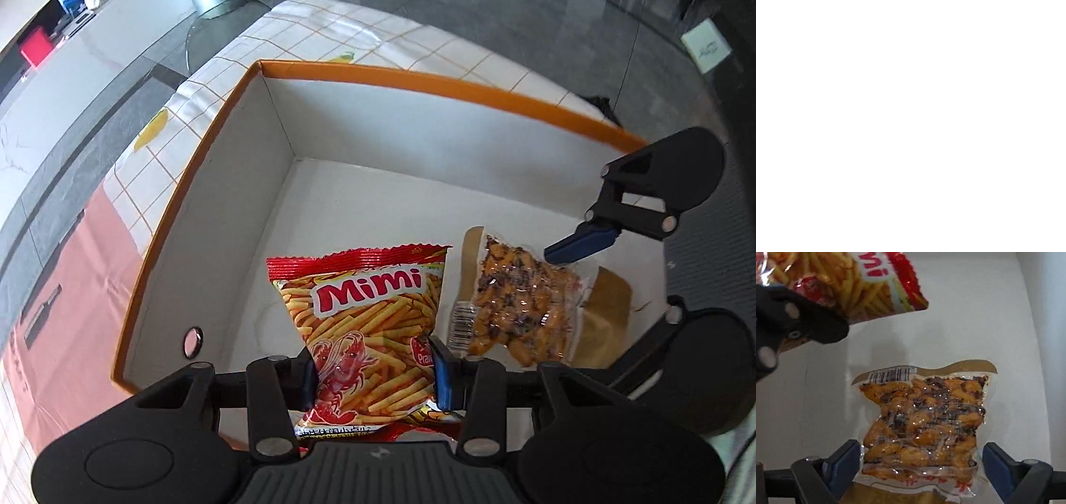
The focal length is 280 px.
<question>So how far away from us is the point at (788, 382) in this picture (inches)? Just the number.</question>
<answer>7.8</answer>
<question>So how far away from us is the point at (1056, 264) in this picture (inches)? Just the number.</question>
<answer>6.9</answer>
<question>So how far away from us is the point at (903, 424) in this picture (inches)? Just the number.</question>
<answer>5.3</answer>
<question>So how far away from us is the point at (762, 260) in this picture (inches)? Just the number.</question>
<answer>4.1</answer>
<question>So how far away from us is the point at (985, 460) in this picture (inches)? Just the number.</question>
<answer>4.7</answer>
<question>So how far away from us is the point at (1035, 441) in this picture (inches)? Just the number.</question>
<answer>7.7</answer>
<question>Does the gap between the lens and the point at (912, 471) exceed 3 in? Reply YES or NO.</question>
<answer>YES</answer>
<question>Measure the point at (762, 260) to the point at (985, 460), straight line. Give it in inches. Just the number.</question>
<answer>5.3</answer>
